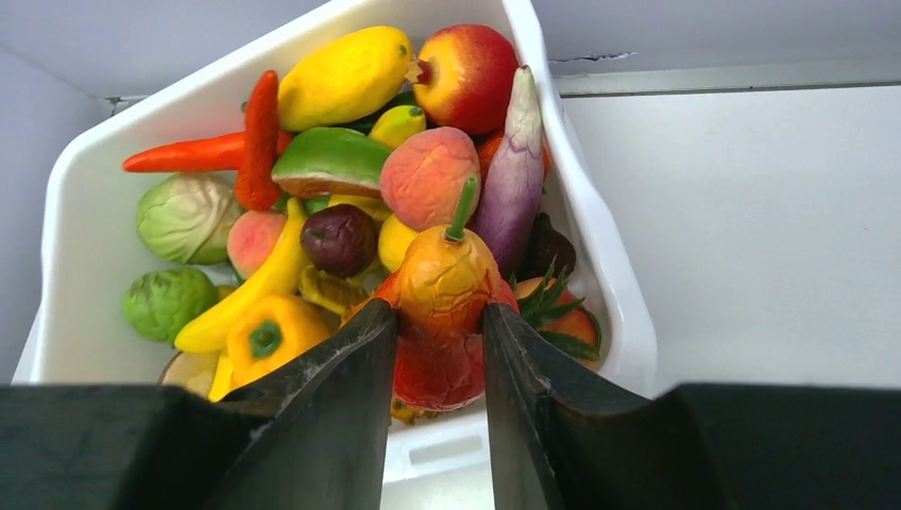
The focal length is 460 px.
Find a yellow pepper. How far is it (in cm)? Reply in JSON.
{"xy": [279, 329], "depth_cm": 32.6}
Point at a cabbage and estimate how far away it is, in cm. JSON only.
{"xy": [189, 209], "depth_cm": 40.5}
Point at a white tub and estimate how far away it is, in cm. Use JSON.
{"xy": [88, 350], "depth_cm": 36.5}
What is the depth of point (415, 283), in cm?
13.2
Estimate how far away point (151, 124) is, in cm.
38.2
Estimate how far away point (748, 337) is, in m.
0.315
